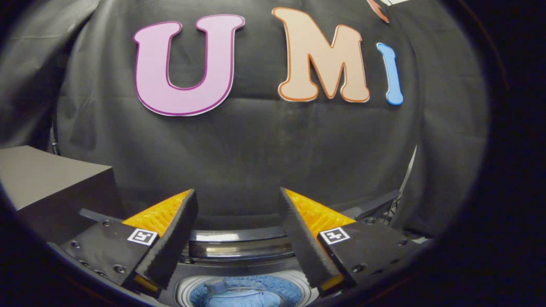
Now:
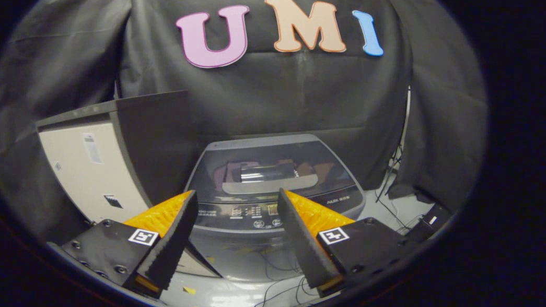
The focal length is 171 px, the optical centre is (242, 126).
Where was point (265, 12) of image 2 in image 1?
[270, 31]
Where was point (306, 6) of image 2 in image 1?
[327, 29]
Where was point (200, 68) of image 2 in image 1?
[155, 114]
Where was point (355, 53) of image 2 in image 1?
[376, 103]
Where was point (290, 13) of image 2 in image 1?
[307, 37]
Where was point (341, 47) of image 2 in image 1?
[365, 95]
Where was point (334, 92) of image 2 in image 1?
[347, 160]
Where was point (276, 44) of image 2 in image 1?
[281, 87]
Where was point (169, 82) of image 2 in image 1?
[111, 129]
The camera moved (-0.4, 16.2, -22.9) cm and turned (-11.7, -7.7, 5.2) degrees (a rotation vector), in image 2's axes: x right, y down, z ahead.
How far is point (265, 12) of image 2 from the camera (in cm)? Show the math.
Match in image 1: (270, 31)
Lens distortion: too large to triangulate
Depth ≈ 51.9 cm
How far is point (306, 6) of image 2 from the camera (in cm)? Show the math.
Match in image 1: (327, 29)
Lens distortion: too large to triangulate
Depth ≈ 50.1 cm
